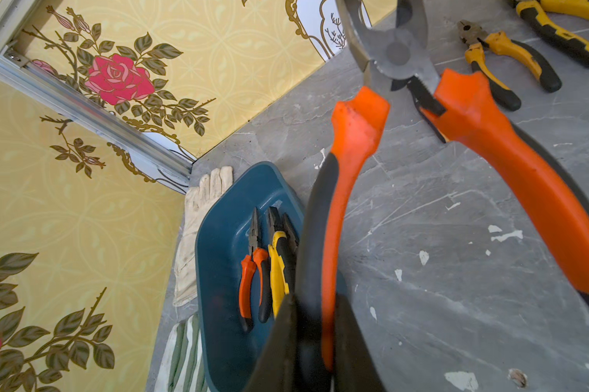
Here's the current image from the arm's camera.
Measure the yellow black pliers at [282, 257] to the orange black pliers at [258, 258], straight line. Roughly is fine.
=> Best guess: 58 millimetres.
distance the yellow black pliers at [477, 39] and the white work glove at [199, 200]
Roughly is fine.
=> The distance is about 557 millimetres.
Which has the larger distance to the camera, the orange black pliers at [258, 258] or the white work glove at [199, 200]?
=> The white work glove, it's more distant.
